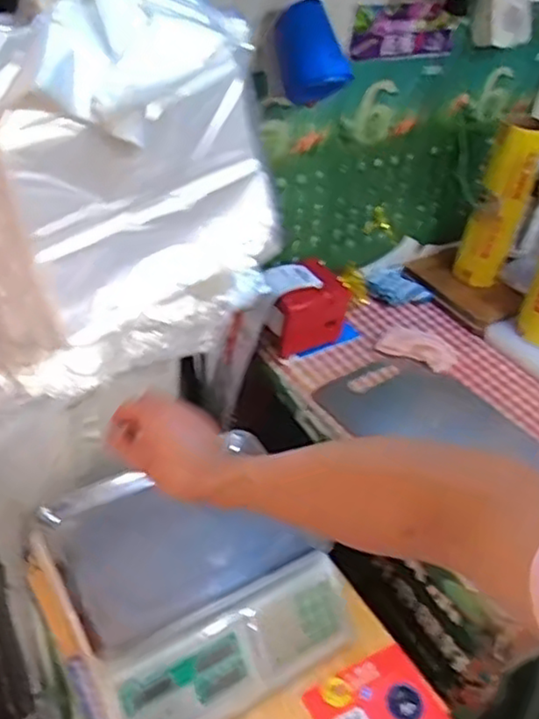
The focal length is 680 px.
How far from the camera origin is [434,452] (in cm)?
47.4

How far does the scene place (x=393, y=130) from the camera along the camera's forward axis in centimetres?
115.9

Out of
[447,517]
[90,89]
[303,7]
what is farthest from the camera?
[303,7]

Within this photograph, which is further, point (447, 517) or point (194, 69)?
point (194, 69)

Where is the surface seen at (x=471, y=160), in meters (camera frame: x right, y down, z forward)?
(0.389, -0.384, 1.301)

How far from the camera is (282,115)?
99.3 cm

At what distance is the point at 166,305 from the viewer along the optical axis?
0.78 m

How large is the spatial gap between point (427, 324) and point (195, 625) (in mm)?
683

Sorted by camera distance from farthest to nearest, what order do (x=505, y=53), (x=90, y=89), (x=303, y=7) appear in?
(x=505, y=53), (x=303, y=7), (x=90, y=89)

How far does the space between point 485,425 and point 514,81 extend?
0.63m

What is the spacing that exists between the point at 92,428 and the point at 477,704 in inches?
26.56

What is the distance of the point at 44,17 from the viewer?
0.56m

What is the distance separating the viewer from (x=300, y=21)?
85.3 centimetres

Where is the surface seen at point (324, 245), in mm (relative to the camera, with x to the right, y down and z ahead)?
(99, -207, 1219)

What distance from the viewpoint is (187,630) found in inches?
34.14

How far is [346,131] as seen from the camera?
1110 millimetres

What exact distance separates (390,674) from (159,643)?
1.053 feet

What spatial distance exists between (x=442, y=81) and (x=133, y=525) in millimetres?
867

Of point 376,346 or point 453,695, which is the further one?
point 376,346

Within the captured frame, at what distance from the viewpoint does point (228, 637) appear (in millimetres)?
885

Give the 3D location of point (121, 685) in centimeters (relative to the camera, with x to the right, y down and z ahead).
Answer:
(-16.9, 36.9, 80.5)

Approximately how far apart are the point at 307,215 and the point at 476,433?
0.45 m

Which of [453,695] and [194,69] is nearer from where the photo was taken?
[194,69]
